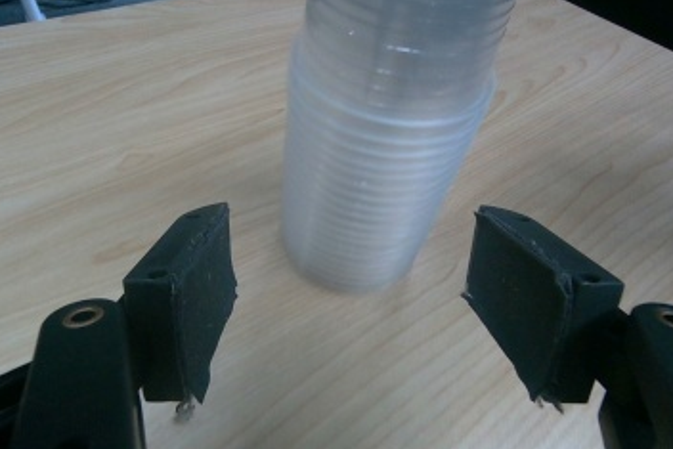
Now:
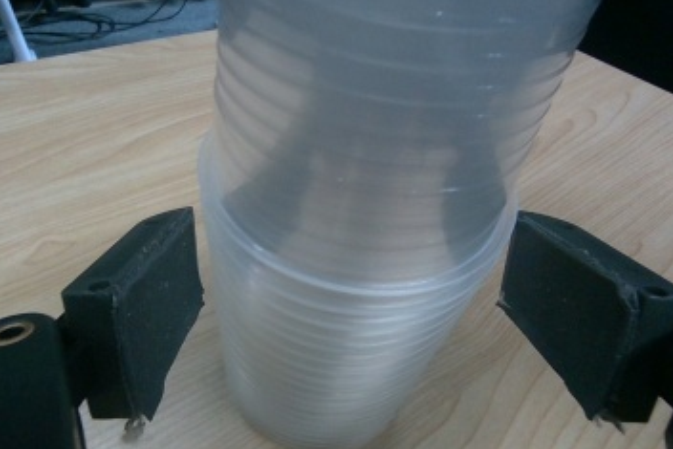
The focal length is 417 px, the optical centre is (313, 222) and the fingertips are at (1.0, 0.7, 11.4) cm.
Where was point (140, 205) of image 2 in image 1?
[201, 128]
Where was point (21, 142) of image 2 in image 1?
[94, 79]
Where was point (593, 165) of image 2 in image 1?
[579, 103]
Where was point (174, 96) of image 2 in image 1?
[215, 43]
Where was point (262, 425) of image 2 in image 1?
[312, 275]
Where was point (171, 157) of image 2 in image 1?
[220, 92]
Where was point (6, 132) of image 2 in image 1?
[80, 72]
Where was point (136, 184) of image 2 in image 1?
[195, 112]
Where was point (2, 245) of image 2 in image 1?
[97, 155]
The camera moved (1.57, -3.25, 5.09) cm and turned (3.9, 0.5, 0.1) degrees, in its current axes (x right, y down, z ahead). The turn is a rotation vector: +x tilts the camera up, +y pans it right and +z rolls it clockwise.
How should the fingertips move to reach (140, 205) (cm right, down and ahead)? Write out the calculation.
Same point in image 1: (201, 128)
Lens distortion: small
With the camera's turn undone = (201, 128) rotated by (-3.9, -0.5, -0.1) degrees = (198, 157)
Shift in x = 198 - 140 = 58 px
Pixels from centre = 198 - 313 = -115 px
Depth = (focal length * move right - pixels from centre * move ahead) / shift = (417 * 1.57 - (-115) * 5.09) / 58 = (654.69 - (-585.35)) / 58 = 1240.04 / 58 = 21.4 cm
Right of the camera = (x - centre x) * depth / focal length = (140 - 313) * 21.4 / 417 = -8.9 cm
Down from the camera = (y - centre y) * depth / focal length = (205 - 222) * 21.4 / 417 = -0.9 cm
From the fingertips = (right, down, depth) - fingertips = (-8.9, -0.9, 21.4) - (1.0, 0.7, 11.4) = (-9.9, -1.6, 10.0) cm
Is that point where the fingertips would close? no
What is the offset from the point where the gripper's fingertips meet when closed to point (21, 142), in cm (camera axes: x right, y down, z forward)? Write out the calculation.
Same point in image 1: (94, 79)
Lens distortion: small
With the camera's turn undone = (94, 79) rotated by (-3.9, -0.5, -0.1) degrees = (94, 110)
Shift in x = 94 - 21 = 73 px
Pixels from centre = 94 - 313 = -219 px
Depth = (focal length * move right - pixels from centre * move ahead) / shift = (417 * 1.57 - (-219) * 5.09) / 73 = (654.69 - (-1114.71)) / 73 = 1769.4 / 73 = 24.2 cm
Right of the camera: about -17.2 cm
Down from the camera: about -4.7 cm
From the fingertips = (right, down, depth) - fingertips = (-17.2, -4.7, 24.2) - (1.0, 0.7, 11.4) = (-18.2, -5.4, 12.8) cm
Is that point where the fingertips would close? no
